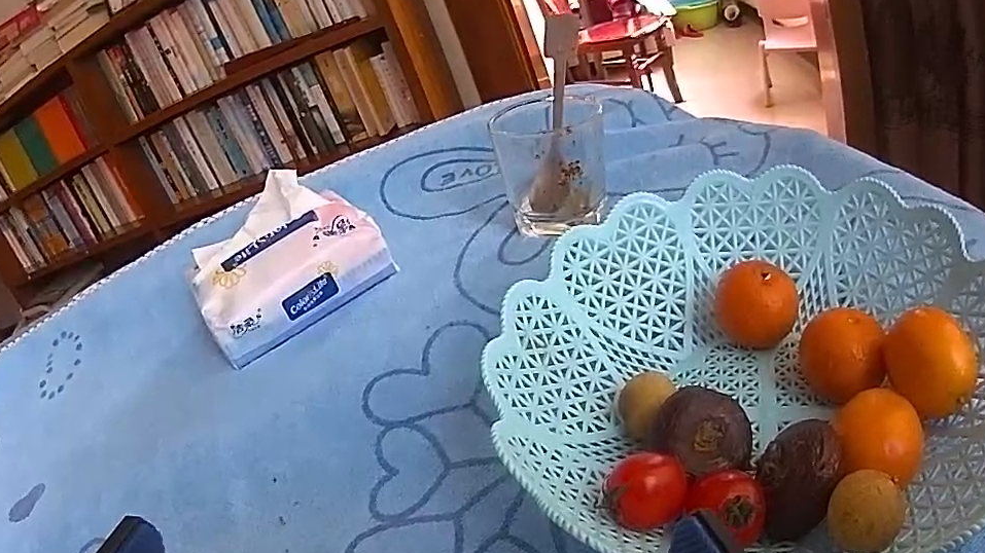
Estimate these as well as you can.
Q1. If a wiper moved leftward across the whole photo, which would it pass later, the red tomato at (729, 493) or the tissue pack?
A. the tissue pack
B. the red tomato
A1. A

Q2. From the camera's view, to catch the tissue pack before it topples sideways into the red tomato at (729, 493), put the support on its left or right side?
A. left
B. right
A2. B

Q3. If a background remover erased everything farther away than the nearer of the red tomato at (729, 493) and the tissue pack, would the red tomato at (729, 493) survive?
A. yes
B. no
A3. A

